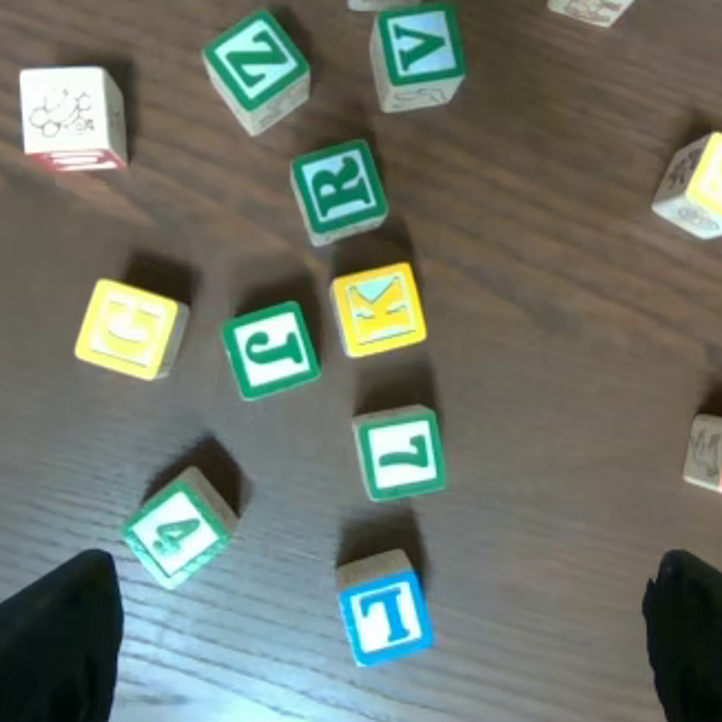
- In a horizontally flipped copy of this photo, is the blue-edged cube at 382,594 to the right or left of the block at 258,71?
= left
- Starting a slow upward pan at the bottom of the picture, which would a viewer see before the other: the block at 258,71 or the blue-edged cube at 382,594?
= the blue-edged cube
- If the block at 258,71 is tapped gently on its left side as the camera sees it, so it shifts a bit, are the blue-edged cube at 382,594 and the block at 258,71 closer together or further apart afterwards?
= closer together
